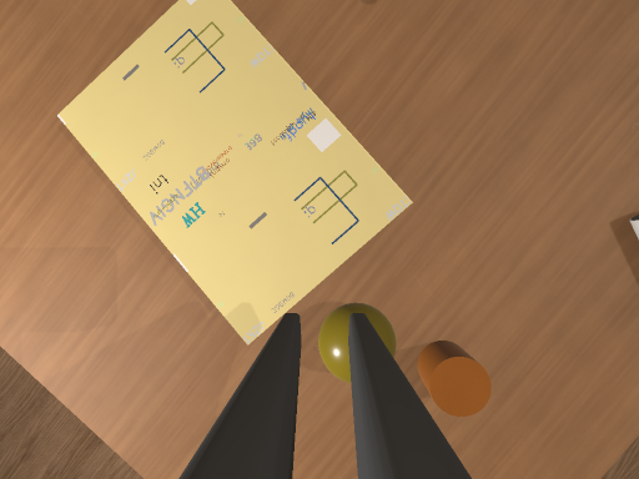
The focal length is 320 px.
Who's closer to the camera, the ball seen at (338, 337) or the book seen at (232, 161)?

Pretty sure it's the ball.

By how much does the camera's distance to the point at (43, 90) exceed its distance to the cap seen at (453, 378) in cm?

Roughly 5.1 cm farther from the camera.

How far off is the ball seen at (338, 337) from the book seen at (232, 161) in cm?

11.6 cm

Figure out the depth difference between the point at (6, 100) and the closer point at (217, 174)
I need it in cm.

About 3.0 cm.

